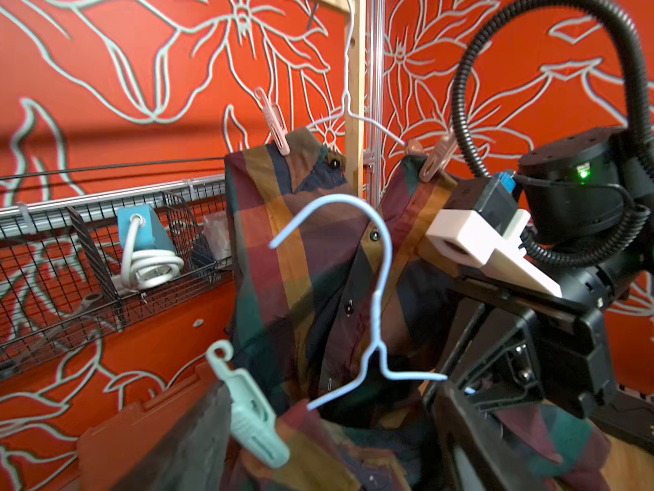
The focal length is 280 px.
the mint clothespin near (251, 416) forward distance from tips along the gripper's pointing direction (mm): 26
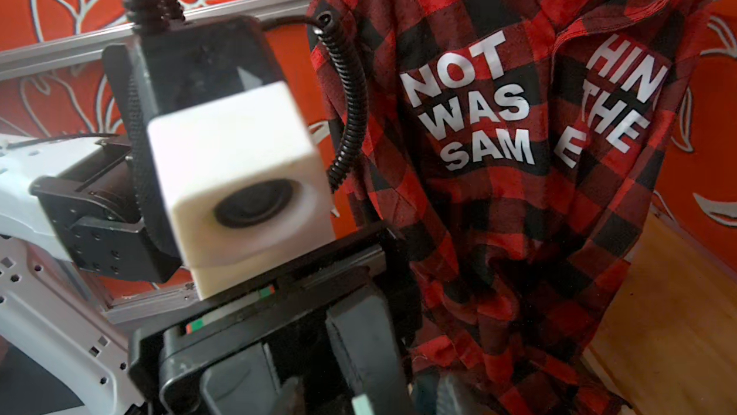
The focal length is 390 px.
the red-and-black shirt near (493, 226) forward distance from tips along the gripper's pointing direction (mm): 310
